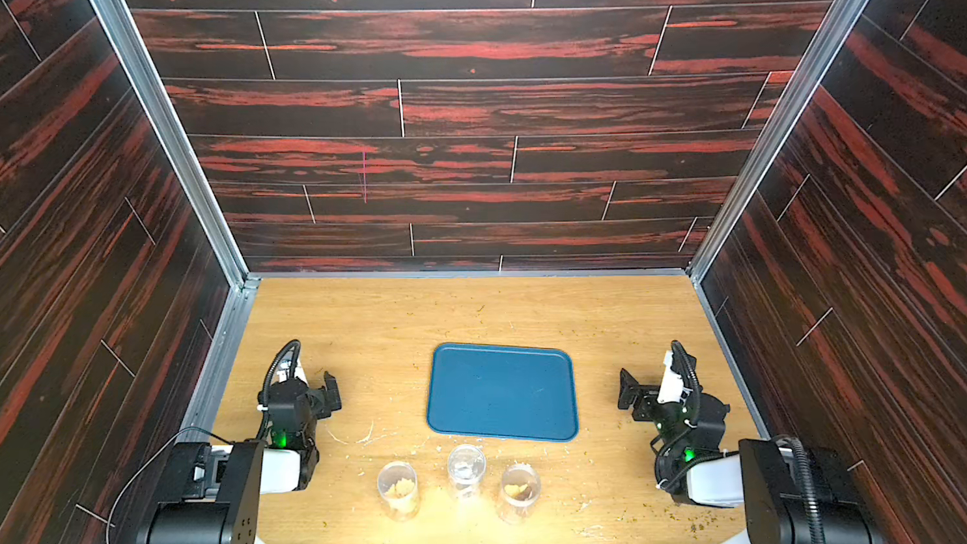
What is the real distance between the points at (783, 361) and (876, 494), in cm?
27.6
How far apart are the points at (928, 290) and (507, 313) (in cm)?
71.1
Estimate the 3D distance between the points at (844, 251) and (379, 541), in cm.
92.2
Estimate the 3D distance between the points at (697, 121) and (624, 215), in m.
0.24
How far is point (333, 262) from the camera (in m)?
1.22
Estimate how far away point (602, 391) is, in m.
1.01
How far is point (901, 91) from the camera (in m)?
0.69
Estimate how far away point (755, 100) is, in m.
0.91
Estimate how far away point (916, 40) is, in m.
0.68
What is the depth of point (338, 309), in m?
1.16
